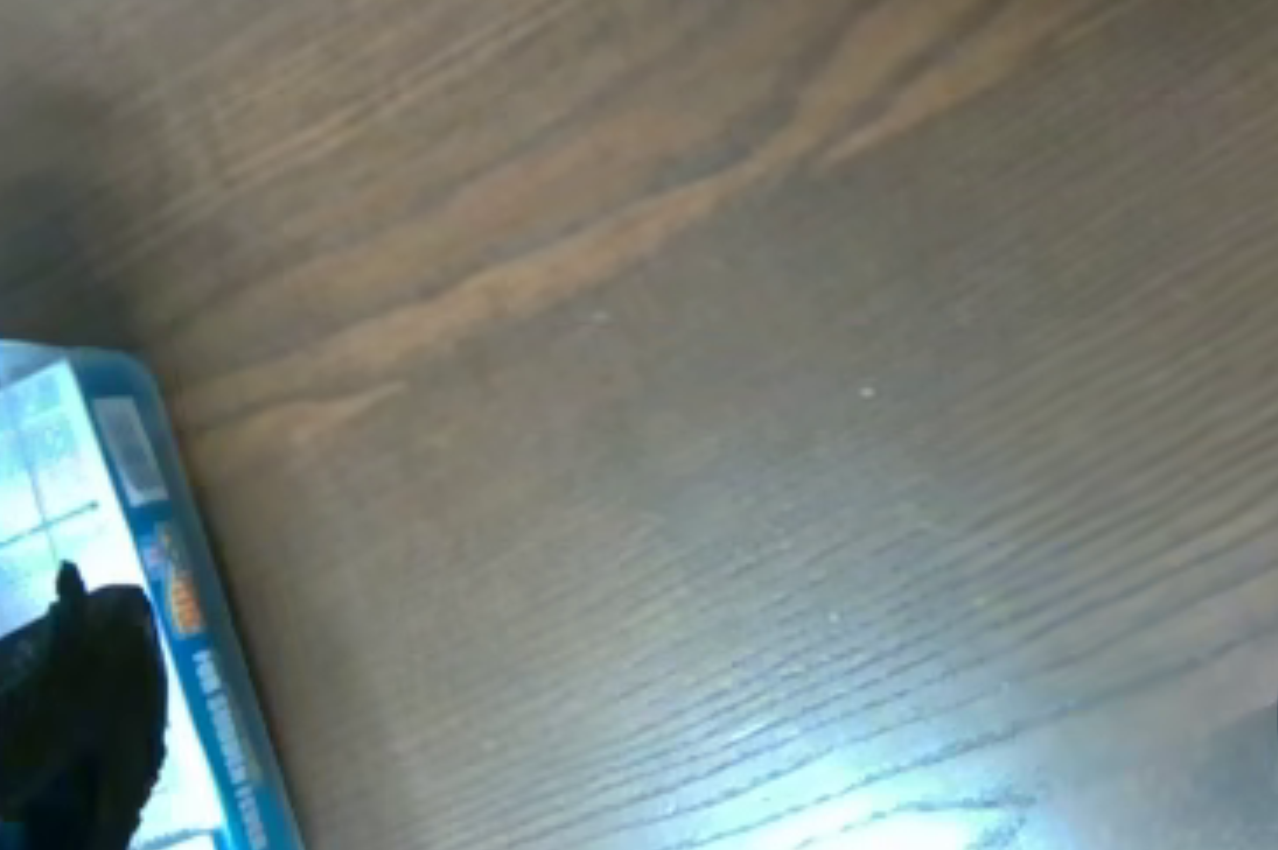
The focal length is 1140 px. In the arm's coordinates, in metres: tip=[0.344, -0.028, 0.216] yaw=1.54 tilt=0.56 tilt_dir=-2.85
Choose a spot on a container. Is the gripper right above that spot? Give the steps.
Container: pixel (5, 431)
Where the gripper would land: (884, 478)
Error right in the image ≈ -0.246 m
Error up in the image ≈ 0.011 m
Image right, in the arm's axes = (cos(yaw), sin(yaw)) = (cos(1.54), sin(1.54)) = (0.031, 1.000)
Image up, in the arm's axes = (-sin(yaw), cos(yaw)) = (-1.000, 0.031)
Move = error right × image right + error up × image up = -0.246 × (0.031, 1.000) + 0.011 × (-1.000, 0.031) = (-0.019, -0.246) m
Target = tip + move = (0.344, -0.028) + (-0.019, -0.246) = (0.325, -0.274) m
Distance to move = √((-0.019)² + (-0.246)²) = 0.247 m
Lined up (within 0.02 m)? 0.247 ≥ 0.02, so no
